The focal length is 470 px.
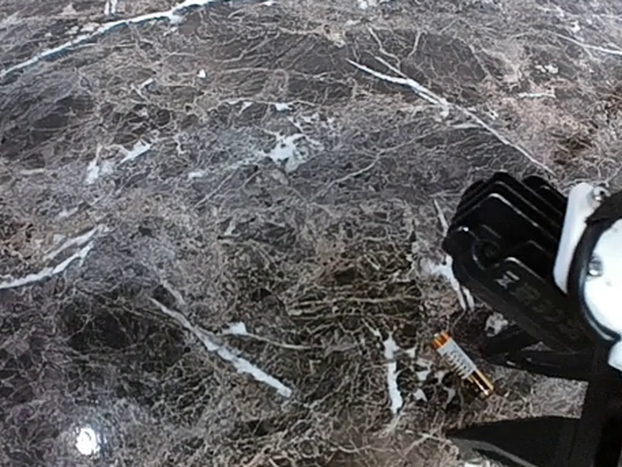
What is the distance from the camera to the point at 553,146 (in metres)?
0.321

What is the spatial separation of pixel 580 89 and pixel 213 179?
0.329 m

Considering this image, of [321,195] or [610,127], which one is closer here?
[321,195]

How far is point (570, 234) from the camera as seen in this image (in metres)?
0.102

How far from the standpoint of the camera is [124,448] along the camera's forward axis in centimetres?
19.5

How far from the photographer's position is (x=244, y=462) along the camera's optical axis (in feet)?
0.660

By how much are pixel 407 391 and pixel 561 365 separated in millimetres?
79

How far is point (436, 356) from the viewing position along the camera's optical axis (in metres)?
0.237

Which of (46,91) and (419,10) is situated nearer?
(46,91)

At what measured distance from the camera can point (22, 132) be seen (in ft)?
0.857

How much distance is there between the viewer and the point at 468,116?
1.040 ft

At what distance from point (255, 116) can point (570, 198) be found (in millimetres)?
216

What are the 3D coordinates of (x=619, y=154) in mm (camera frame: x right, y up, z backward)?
(261, 71, -334)

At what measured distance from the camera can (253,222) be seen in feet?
0.839

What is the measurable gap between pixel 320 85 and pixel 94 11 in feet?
0.636

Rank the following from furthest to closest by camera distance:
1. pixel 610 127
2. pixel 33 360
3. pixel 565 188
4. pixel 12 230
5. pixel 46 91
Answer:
pixel 610 127, pixel 565 188, pixel 46 91, pixel 12 230, pixel 33 360

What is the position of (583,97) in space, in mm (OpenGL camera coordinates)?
(240, 125, -356)

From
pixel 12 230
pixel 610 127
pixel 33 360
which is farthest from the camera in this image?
pixel 610 127

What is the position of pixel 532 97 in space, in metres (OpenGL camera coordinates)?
(0.179, 0.114, -0.341)

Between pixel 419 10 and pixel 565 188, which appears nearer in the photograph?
pixel 565 188

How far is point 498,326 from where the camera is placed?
0.250m

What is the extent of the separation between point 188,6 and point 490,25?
10.32 inches

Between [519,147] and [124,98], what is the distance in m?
0.275
